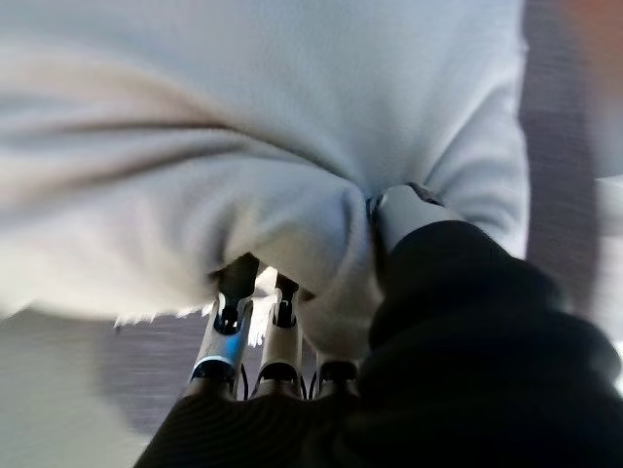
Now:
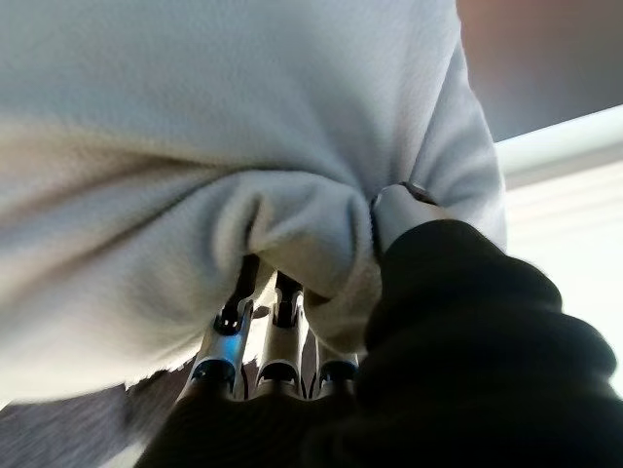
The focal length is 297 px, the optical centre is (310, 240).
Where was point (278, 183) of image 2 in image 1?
moved
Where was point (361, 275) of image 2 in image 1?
moved
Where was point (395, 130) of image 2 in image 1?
moved
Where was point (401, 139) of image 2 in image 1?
moved
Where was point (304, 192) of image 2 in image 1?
moved
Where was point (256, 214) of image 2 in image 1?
moved
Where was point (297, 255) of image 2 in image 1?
moved
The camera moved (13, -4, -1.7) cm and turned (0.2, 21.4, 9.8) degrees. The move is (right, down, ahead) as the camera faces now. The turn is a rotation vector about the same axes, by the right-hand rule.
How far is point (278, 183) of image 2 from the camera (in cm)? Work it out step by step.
Same point in image 1: it moved, so can't triangulate
Estimated depth ≈ 8.0 cm
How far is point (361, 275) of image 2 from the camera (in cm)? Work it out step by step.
Same point in image 1: it moved, so can't triangulate
Estimated depth ≈ 8.1 cm
